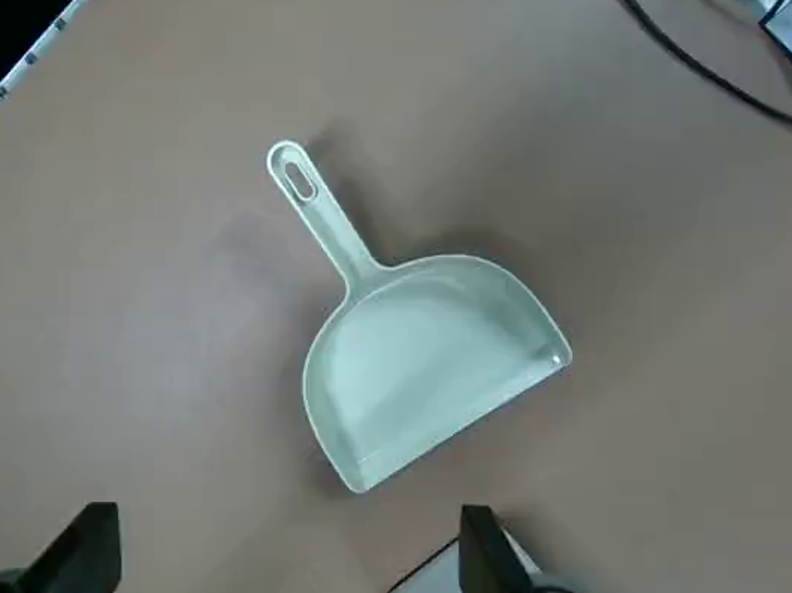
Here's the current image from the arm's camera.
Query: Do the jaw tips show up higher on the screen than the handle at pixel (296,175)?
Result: No.
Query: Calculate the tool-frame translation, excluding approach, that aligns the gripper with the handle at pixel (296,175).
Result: Left 2.0cm; up 13.2cm.
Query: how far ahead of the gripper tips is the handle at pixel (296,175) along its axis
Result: 33.9cm.
